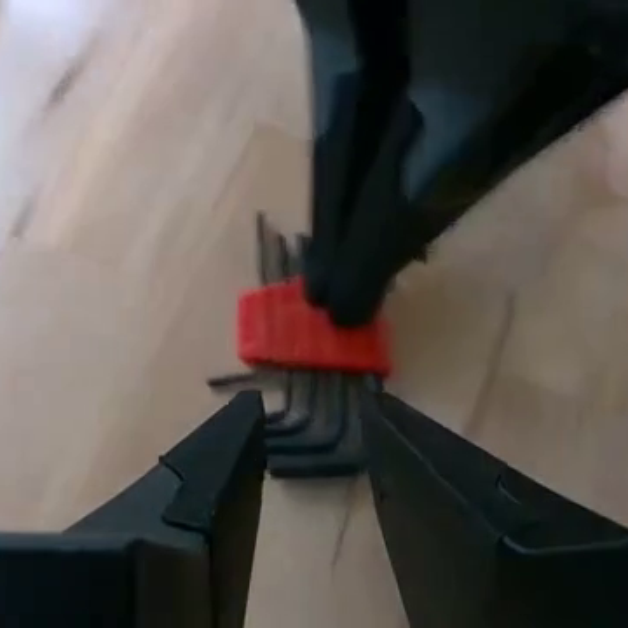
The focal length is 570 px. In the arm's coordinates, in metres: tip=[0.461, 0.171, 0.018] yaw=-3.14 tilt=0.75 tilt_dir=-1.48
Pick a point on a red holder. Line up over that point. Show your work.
Red holder: pixel (311, 328)
Where the gripper would land: (314, 435)
Offset right in the picture ≈ 0.001 m
Offset up in the picture ≈ 0.025 m
Picture right, in the arm's axes = (cos(yaw), sin(yaw)) = (cos(-3.14), sin(-3.14)) = (-1.000, -0.002)
Picture up, in the arm's axes = (-sin(yaw), cos(yaw)) = (0.002, -1.000)
Move = offset right × picture right + offset up × picture up = 0.001 × (-1.000, -0.002) + 0.025 × (0.002, -1.000) = (-0.001, -0.025) m
New position = tip + move = (0.461, 0.171) + (-0.001, -0.025) = (0.460, 0.146) m
Distance to move = √((-0.001)² + (-0.025)²) = 0.025 m
Lined up before the move (within 0.02 m)? 0.025 ≥ 0.02, so no
